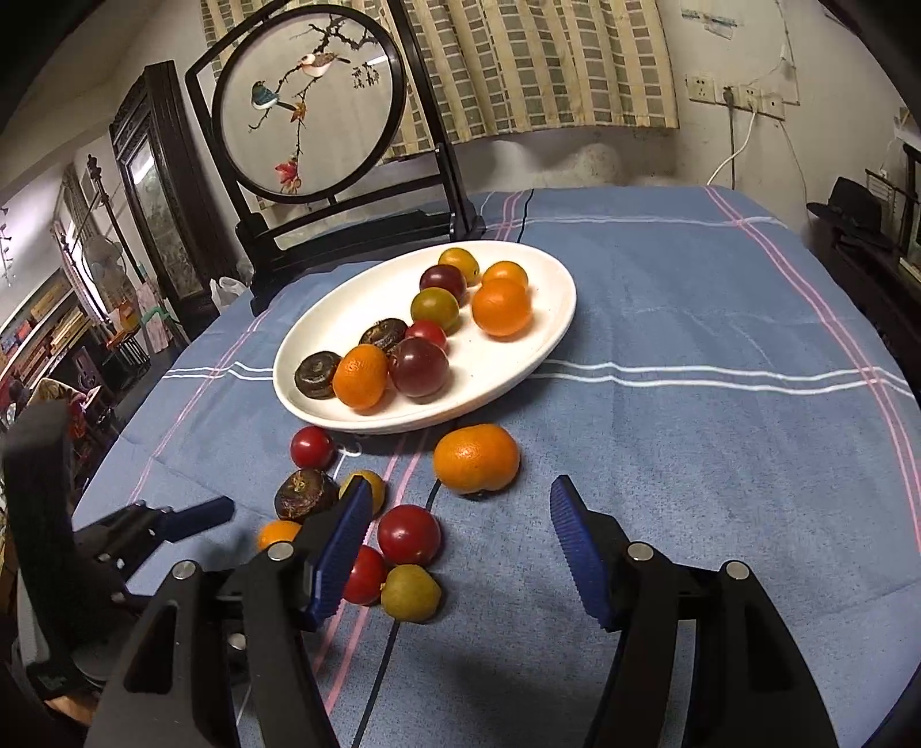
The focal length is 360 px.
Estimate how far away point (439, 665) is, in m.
0.12
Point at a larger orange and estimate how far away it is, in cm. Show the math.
Position in the image: (476, 459)
Edges: (433, 465), (520, 453)
Apparent size = √((520 - 433)² + (465 - 453)²) = 88 px
True size ≈ 4.3 cm
Depth = focal length × true size / apparent size = 360 × 4.3 / 88 = 17.6 cm
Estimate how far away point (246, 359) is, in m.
0.36
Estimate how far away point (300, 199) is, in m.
0.40
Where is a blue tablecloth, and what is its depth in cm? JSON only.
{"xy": [691, 461], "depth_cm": 15.6}
